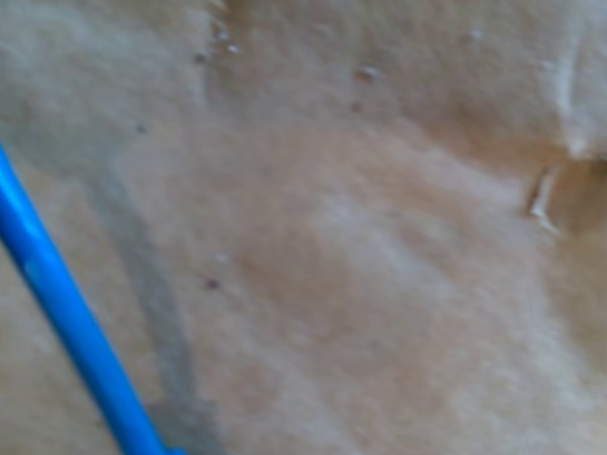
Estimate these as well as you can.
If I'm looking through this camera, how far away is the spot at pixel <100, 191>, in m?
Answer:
Close to 0.111m.
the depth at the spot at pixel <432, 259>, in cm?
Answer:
Close to 12.1cm.
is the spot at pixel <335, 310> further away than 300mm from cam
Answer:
No
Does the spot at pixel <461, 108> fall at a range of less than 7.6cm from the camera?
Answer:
No
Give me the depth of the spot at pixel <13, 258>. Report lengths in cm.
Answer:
Close to 9.4cm.
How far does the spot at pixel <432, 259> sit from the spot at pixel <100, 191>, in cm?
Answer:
approx 5.8cm
